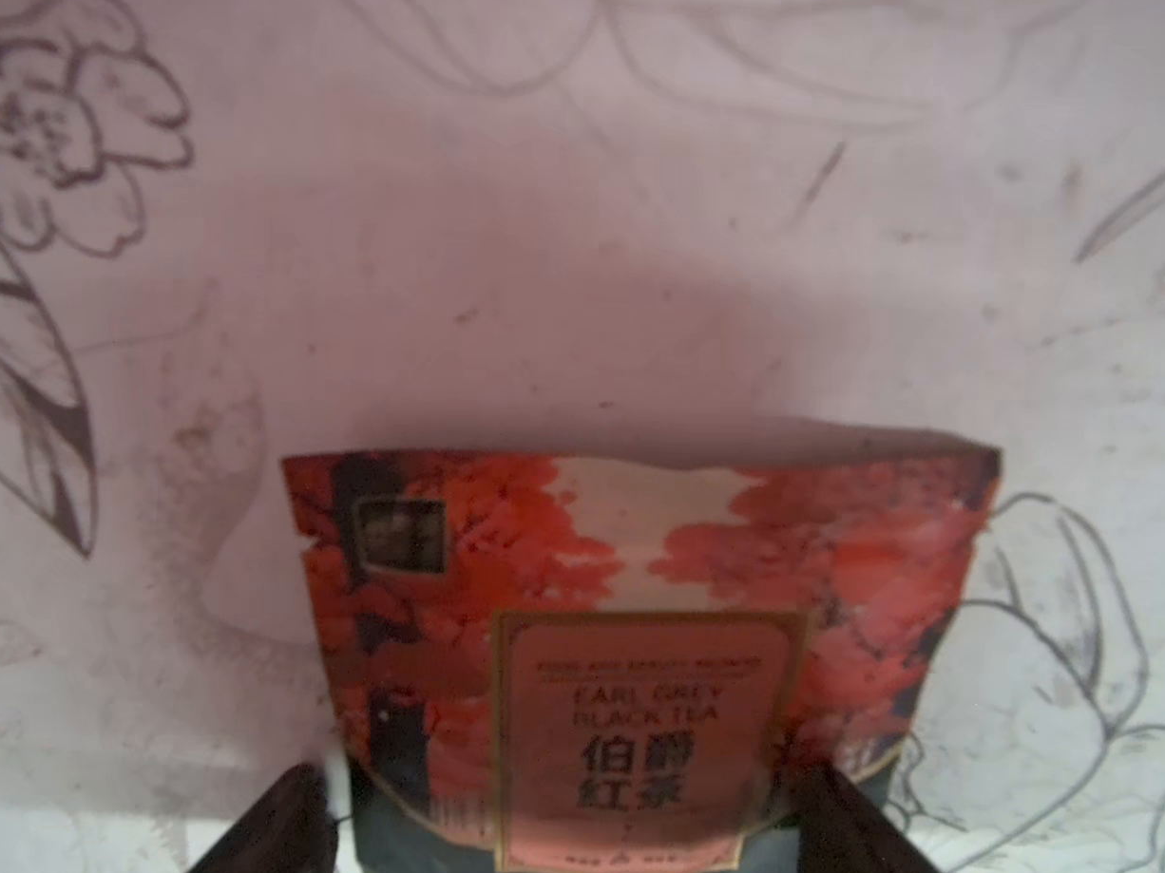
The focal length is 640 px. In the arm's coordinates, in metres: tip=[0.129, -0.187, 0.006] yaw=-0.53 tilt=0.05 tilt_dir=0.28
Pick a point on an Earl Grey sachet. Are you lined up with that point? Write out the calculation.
Earl Grey sachet: pixel (637, 674)
Where the gripper would land: (570, 802)
Offset right in the picture ≈ 0.008 m
Offset up in the picture ≈ 0.028 m
Picture right, in the arm's axes = (cos(yaw), sin(yaw)) = (cos(-0.53), sin(-0.53)) = (0.863, -0.506)
Picture up, in the arm's axes = (-sin(yaw), cos(yaw)) = (0.506, 0.863)
Move = offset right × picture right + offset up × picture up = 0.008 × (0.863, -0.506) + 0.028 × (0.506, 0.863) = (0.021, 0.020) m
Target = tip + move = (0.129, -0.187) + (0.021, 0.020) = (0.150, -0.167) m
Distance to move = √(0.021² + 0.020²) = 0.029 m
Lined up (within 0.02 m)? 0.029 ≥ 0.02, so no
